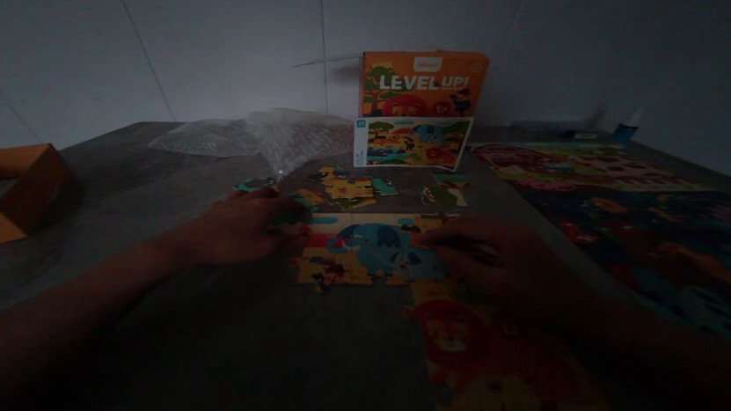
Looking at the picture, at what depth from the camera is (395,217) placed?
34.7 centimetres

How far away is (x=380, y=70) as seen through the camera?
0.38 meters

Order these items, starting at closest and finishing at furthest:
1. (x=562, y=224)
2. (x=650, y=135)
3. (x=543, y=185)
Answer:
(x=562, y=224) → (x=543, y=185) → (x=650, y=135)

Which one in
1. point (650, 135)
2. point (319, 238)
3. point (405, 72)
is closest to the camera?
point (319, 238)

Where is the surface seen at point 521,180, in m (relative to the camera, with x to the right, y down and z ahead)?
(0.249, -0.053, 0.441)

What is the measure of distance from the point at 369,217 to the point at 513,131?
532mm

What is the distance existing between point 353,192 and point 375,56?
28.3 centimetres

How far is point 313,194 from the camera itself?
0.39 m

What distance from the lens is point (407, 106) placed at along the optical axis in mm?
437

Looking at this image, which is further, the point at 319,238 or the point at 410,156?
the point at 410,156

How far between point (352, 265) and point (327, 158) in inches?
11.10

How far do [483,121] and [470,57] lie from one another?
12.25 inches

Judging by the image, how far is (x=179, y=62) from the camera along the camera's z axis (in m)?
0.54

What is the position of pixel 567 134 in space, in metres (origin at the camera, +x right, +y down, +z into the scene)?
(0.481, -0.219, 0.628)

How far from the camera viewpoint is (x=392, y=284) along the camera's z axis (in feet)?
0.88

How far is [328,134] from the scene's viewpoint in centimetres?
46.0

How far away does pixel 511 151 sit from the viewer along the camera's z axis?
1.770ft

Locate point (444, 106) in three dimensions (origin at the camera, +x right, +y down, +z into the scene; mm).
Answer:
(137, -223, 440)

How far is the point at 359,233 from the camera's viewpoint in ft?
1.06

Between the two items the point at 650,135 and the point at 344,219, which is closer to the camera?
the point at 344,219

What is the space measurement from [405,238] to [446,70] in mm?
343

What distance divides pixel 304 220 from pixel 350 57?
0.52m

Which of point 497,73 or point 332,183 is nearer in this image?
point 332,183
